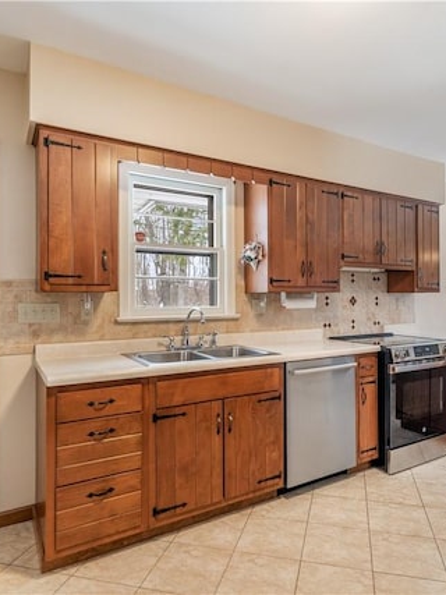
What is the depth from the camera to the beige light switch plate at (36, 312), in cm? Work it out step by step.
Edges: (17, 313), (60, 313)
Actual span across the line of sight ≈ 25.9 cm
Apparent span = 60 - 17 = 43 px
Focal length ≈ 430 px
Distance from the camera = focal length × actual span / apparent span = 430 × 25.9 / 43 = 259.0 cm
